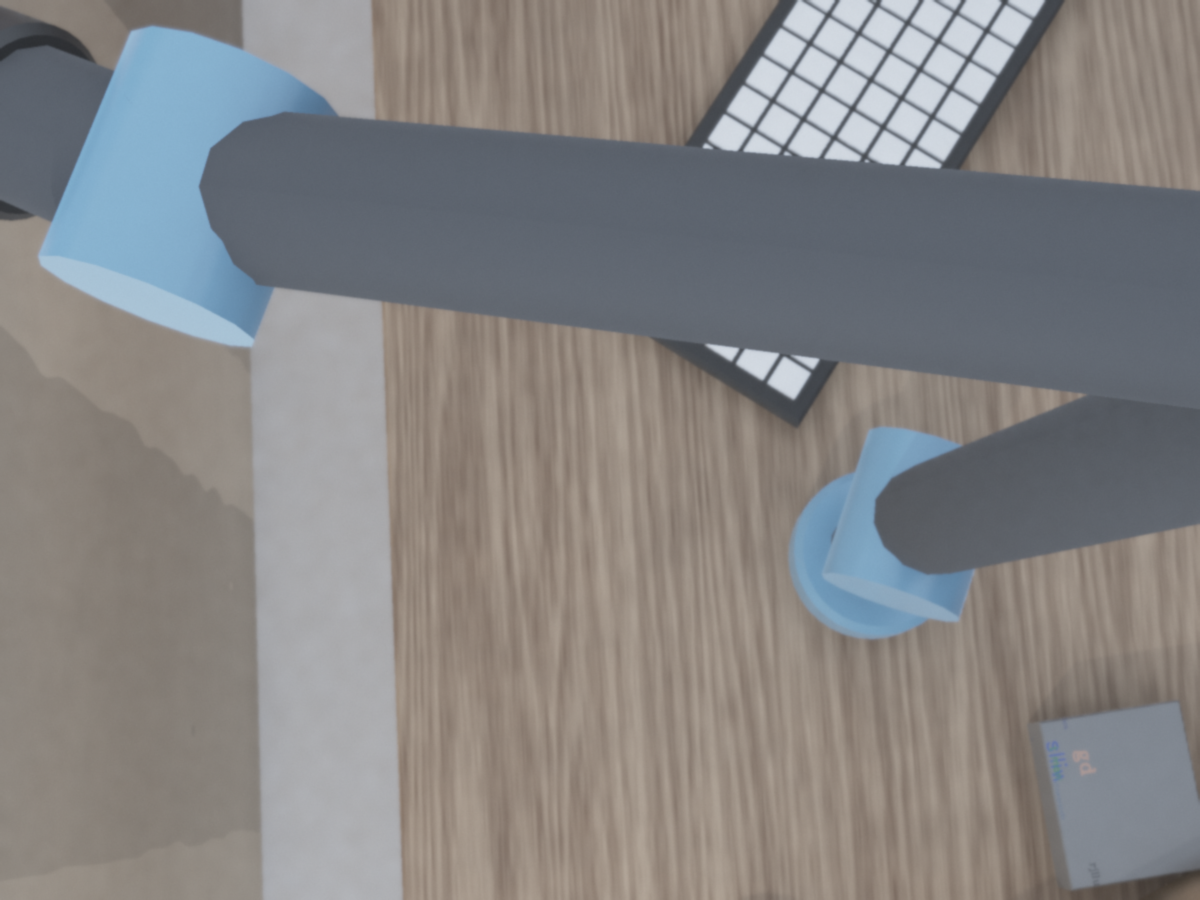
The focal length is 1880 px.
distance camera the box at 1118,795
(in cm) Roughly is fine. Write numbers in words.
Ninety-three centimetres.
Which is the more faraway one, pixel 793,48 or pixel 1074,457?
Pixel 793,48.
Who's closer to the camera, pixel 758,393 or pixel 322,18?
Pixel 758,393.
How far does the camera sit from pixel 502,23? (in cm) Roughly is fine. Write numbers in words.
One hundred two centimetres.
